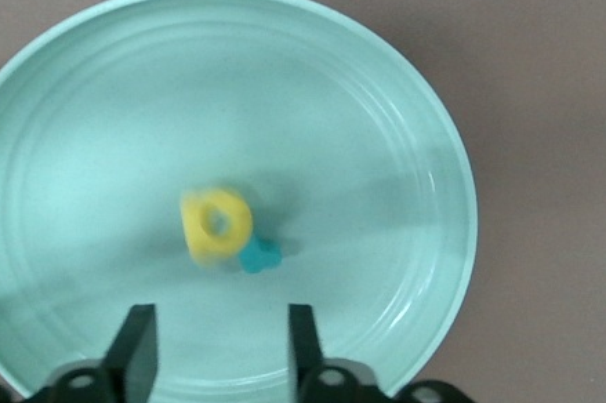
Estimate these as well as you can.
Input: Is the green plate at (164,91) less than 7 cm from the gripper's fingertips? Write 1 for yes and 0 for no.
Output: 0
